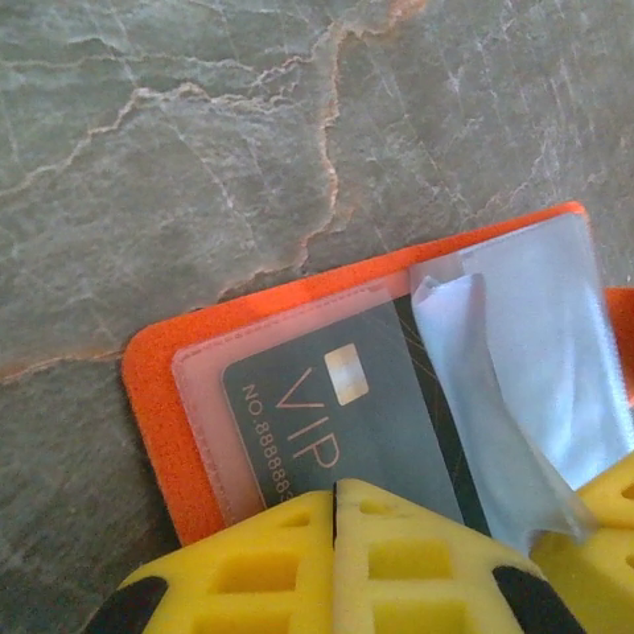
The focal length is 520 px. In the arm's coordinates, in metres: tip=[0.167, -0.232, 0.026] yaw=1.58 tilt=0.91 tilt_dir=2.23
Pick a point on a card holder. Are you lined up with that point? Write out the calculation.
Card holder: at (169, 398)
Going straight down, the gripper lands at: (284, 492)
Gap right in the picture: about -0.027 m
Gap up in the picture: about 0.021 m
Picture right, in the arm's axes = (cos(yaw), sin(yaw)) = (cos(1.58), sin(1.58)) = (-0.009, 1.000)
Picture up, in the arm's axes = (-sin(yaw), cos(yaw)) = (-1.000, -0.009)
Move = gap right * picture right + gap up * picture up = -0.027 * (-0.009, 1.000) + 0.021 * (-1.000, -0.009) = (-0.021, -0.027) m
Goal = tip + move = (0.167, -0.232) + (-0.021, -0.027) = (0.146, -0.259) m
Distance to move = sqrt((-0.021)^2 + (-0.027)^2) = 0.034 m
Lined up (within 0.02 m)? 0.034 >= 0.02, so no
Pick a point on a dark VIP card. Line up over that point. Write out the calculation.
Dark VIP card: at (357, 423)
Going straight down, the gripper lands at: (284, 492)
Gap right in the picture: about 0.012 m
Gap up in the picture: about 0.013 m
Picture right, in the arm's axes = (cos(yaw), sin(yaw)) = (cos(1.58), sin(1.58)) = (-0.009, 1.000)
Picture up, in the arm's axes = (-sin(yaw), cos(yaw)) = (-1.000, -0.009)
Move = gap right * picture right + gap up * picture up = 0.012 * (-0.009, 1.000) + 0.013 * (-1.000, -0.009) = (-0.013, 0.012) m
Goal = tip + move = (0.167, -0.232) + (-0.013, 0.012) = (0.154, -0.220) m
Distance to move = sqrt((-0.013)^2 + 0.012^2) = 0.018 m
Lined up to begin with (within 0.02 m)? 0.018 < 0.02, so yes
